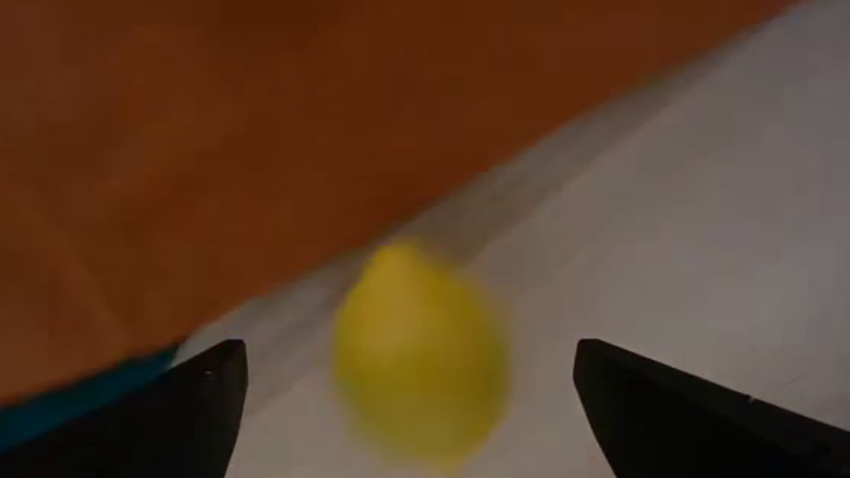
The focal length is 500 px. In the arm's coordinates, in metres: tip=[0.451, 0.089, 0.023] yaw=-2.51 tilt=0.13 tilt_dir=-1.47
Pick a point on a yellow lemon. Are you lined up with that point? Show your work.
Yellow lemon: at (425, 320)
Going straight down, the gripper lands at: (406, 343)
Error right in the image: about 0.005 m
Error up in the image: about 0.005 m
Image right, in the arm's axes = (cos(yaw), sin(yaw)) = (cos(-2.51), sin(-2.51)) = (-0.807, -0.590)
Image up, in the arm's axes = (-sin(yaw), cos(yaw)) = (0.590, -0.807)
Move = error right * image right + error up * image up = 0.005 * (-0.807, -0.590) + 0.005 * (0.590, -0.807) = (-0.001, -0.007) m
Goal = tip + move = (0.451, 0.089) + (-0.001, -0.007) = (0.450, 0.082) m
Length of the move = sqrt((-0.001)^2 + (-0.007)^2) = 0.007 m
Lined up (within 0.02 m)? 0.007 < 0.02, so yes
